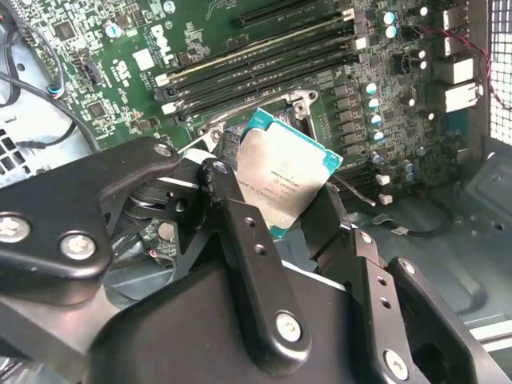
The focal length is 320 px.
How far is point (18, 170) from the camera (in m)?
0.267
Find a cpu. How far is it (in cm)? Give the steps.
Location: (282, 178)
Edges: (239, 153), (312, 199)
Size in pixels = sqrt((312 - 239)**2 + (199 - 153)**2) = 86 px
Real size ~ 3.9 cm
Distance from the camera = focal length * real size / size in pixels = 320 * 3.9 / 86 = 14.5 cm
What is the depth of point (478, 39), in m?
0.216
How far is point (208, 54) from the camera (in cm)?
24.0
